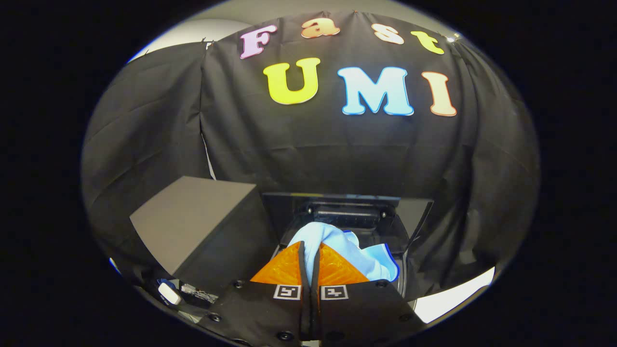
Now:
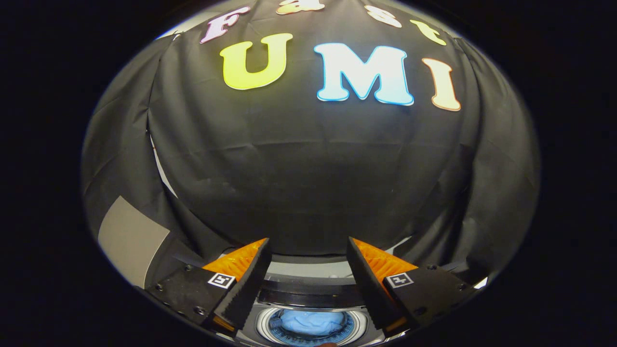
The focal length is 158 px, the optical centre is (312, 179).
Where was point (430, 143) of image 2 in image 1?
[431, 144]
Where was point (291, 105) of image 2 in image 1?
[324, 118]
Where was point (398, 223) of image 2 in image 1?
hidden
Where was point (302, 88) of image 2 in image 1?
[331, 104]
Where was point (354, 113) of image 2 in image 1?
[370, 123]
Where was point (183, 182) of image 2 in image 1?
[231, 175]
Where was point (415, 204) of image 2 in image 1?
[425, 197]
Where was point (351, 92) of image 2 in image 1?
[366, 107]
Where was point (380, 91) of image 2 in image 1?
[388, 105]
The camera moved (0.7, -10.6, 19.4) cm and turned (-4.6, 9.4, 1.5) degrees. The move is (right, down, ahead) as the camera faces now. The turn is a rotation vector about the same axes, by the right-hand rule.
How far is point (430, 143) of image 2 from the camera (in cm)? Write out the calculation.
Match in image 1: (431, 144)
Lens distortion: too large to triangulate
Depth by eye ≈ 52.2 cm
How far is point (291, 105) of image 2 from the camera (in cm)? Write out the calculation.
Match in image 1: (324, 118)
Lens distortion: too large to triangulate
Depth by eye ≈ 53.3 cm
